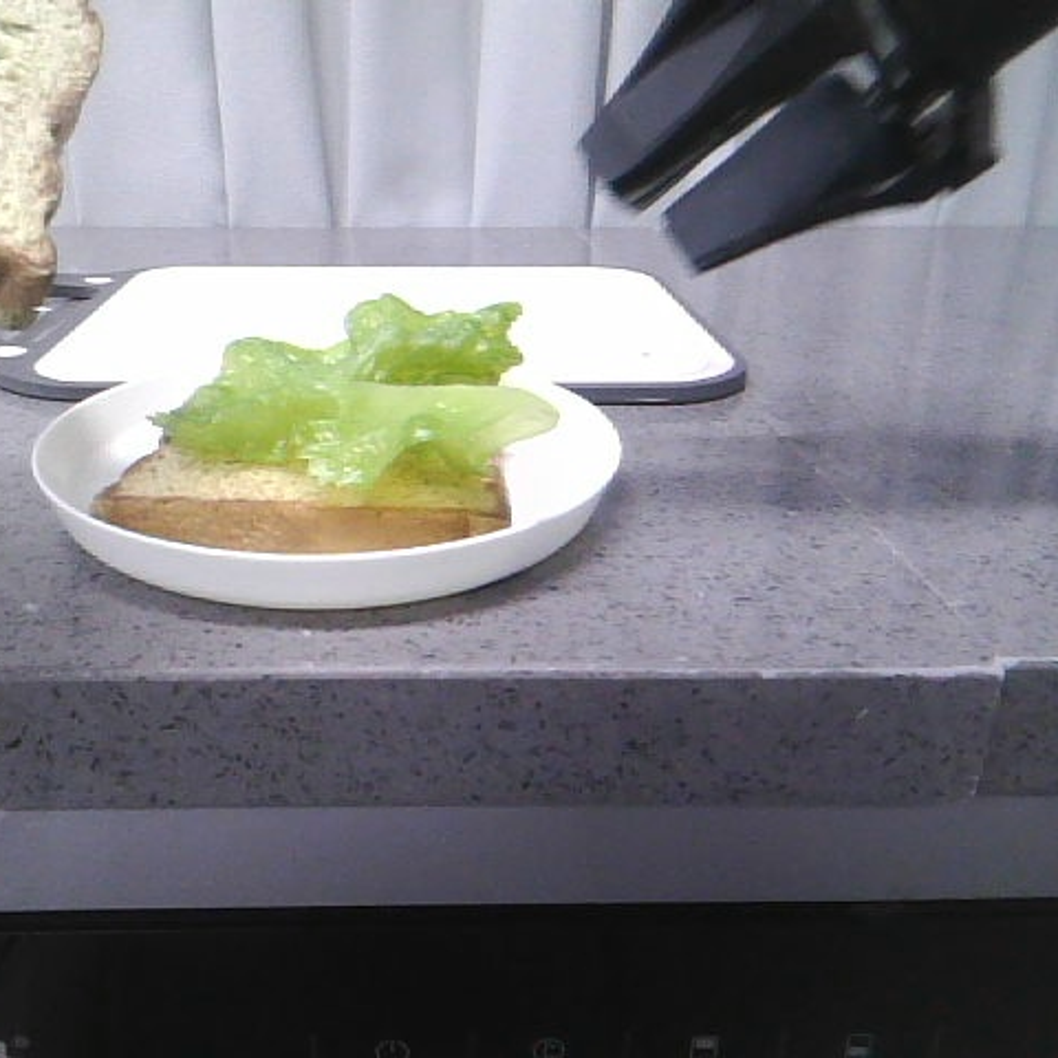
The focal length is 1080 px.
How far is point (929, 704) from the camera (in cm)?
26.2
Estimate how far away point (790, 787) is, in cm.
27.2
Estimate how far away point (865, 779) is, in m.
0.271
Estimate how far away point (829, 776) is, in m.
0.271
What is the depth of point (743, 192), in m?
0.347
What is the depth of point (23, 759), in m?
0.267
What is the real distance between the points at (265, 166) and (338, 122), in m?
0.075
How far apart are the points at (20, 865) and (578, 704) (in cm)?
16.3
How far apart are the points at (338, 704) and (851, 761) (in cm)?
12.8
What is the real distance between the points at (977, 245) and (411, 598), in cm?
77.1
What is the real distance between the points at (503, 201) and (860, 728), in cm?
64.7
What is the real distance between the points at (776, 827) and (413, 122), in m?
0.660
